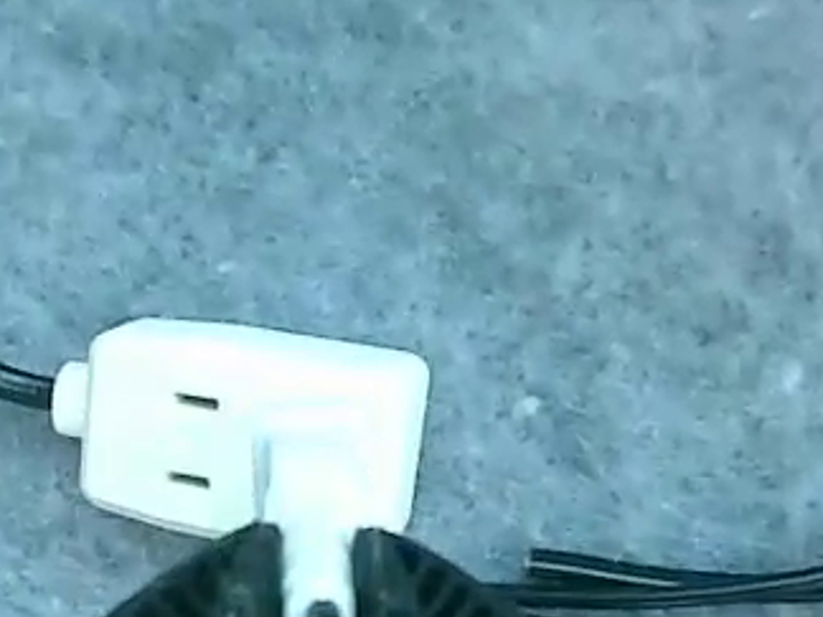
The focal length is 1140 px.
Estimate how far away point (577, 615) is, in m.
0.180
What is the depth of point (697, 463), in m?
0.172
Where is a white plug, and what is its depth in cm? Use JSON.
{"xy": [326, 493], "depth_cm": 14.0}
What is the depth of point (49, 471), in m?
0.193
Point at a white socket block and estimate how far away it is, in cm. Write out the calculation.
Location: (227, 412)
Opposite edges: (51, 406), (418, 459)
Size in the image = √((418 − 51)² + (459 − 406)²) = 371 px
True size ≈ 5.8 cm
Depth = focal length × true size ÷ size in the image = 1140 × 5.8 ÷ 371 = 17.8 cm
